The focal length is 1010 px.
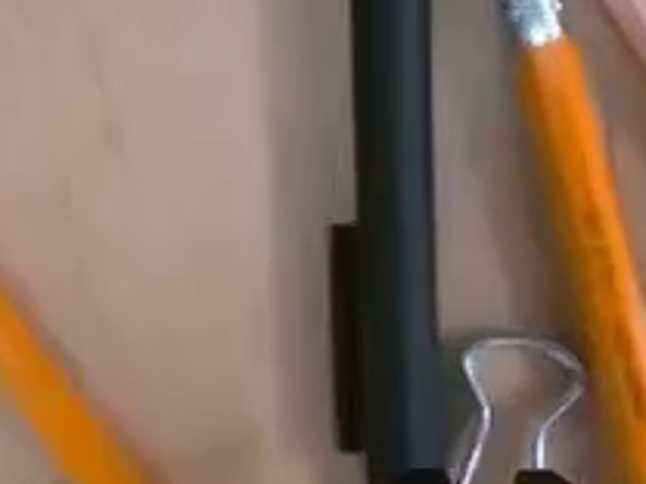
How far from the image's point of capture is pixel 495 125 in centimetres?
12.4

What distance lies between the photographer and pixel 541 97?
120 mm

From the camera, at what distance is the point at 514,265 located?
0.124m

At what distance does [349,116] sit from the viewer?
0.126 metres

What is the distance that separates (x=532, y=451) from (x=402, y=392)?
0.059 ft

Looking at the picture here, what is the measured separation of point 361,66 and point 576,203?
0.030 m

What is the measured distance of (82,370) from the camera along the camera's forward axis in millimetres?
133

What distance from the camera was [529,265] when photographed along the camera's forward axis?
0.124m

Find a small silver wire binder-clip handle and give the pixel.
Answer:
(514, 407)

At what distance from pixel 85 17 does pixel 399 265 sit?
0.050 m

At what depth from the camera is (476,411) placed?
125mm

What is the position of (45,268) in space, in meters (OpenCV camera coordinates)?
(-0.035, 0.004, 0.133)

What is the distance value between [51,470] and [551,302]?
0.226 ft

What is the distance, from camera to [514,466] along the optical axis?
124 mm

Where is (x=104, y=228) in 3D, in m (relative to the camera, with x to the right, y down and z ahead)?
(-0.027, -0.001, 0.132)
